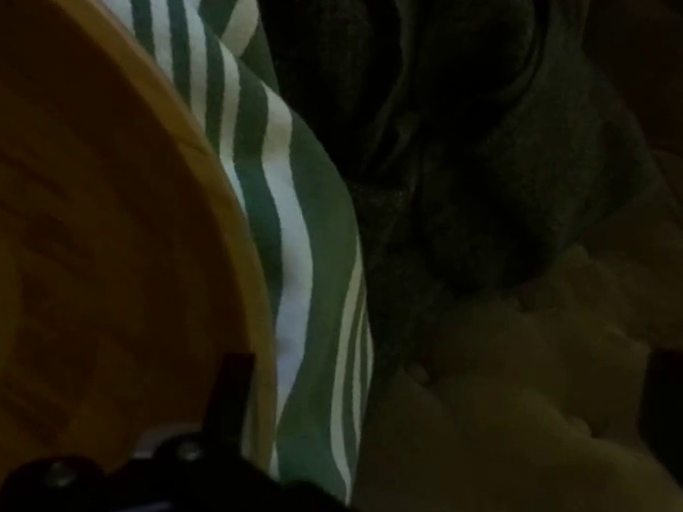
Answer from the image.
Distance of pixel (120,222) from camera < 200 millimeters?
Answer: No.
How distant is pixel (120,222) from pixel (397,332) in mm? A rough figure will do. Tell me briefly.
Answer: About 245 millimeters, straight-line.
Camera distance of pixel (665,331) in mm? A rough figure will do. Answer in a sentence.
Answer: It's 683 millimeters away.
